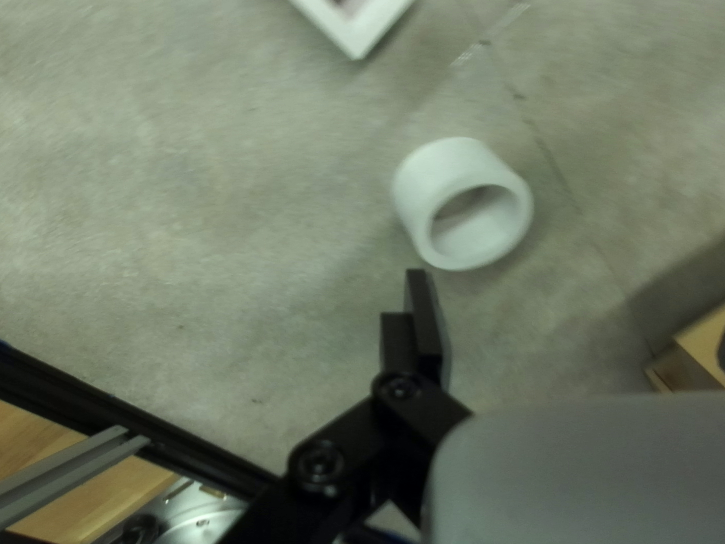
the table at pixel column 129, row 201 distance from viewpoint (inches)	11
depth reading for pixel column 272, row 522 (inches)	3
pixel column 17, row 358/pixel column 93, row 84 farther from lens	pixel column 17, row 358
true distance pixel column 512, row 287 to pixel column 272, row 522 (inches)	13
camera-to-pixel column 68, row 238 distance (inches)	11
